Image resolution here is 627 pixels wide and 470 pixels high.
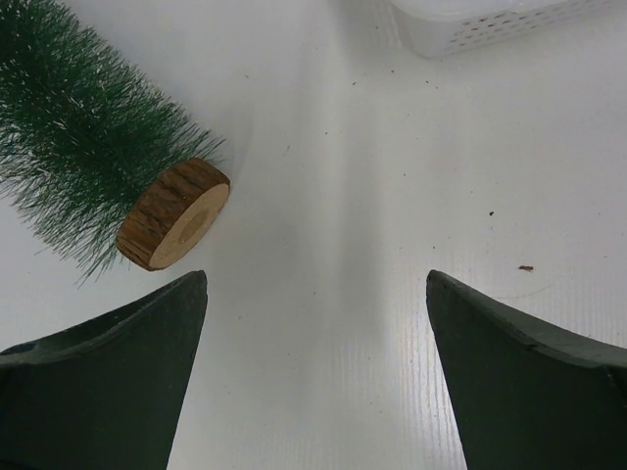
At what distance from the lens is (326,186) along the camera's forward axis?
0.298 metres

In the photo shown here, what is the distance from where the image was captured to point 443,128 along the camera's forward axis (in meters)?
0.293

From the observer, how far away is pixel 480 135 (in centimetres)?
28.8

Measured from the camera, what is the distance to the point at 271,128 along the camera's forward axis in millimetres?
311

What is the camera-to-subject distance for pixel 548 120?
283mm

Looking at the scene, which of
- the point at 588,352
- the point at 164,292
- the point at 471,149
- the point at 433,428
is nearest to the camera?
the point at 588,352

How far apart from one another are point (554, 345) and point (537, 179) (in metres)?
0.240

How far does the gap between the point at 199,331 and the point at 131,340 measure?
0.054m

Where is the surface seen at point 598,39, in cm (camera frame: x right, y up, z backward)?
(21.2, 15.0, -28.7)

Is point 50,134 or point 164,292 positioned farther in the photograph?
point 50,134

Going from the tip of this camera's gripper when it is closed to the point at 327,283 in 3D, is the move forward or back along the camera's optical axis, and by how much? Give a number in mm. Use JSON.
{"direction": "forward", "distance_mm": 139}

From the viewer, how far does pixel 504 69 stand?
0.293m

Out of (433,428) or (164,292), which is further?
(433,428)

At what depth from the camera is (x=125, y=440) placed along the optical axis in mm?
88

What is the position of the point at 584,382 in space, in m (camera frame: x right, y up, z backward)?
(0.043, -0.023, -0.061)

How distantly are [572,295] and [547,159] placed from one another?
0.100m

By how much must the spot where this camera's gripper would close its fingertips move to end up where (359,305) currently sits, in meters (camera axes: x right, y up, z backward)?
(0.032, -0.033, -0.134)

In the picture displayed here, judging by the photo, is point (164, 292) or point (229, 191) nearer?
point (164, 292)

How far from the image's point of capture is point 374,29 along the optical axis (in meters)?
0.311

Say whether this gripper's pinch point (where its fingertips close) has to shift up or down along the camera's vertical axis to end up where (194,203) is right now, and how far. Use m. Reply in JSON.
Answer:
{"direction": "up", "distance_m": 0.038}

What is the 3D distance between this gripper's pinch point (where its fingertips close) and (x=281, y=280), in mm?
147

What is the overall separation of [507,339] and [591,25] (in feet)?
1.049

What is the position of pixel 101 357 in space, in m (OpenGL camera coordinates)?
(-0.045, -0.025, -0.079)

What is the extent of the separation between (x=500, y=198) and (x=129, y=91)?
308 mm

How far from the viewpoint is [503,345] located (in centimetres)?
8.8

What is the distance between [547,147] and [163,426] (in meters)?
0.300

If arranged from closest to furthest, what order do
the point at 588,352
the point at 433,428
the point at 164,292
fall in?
1. the point at 588,352
2. the point at 164,292
3. the point at 433,428
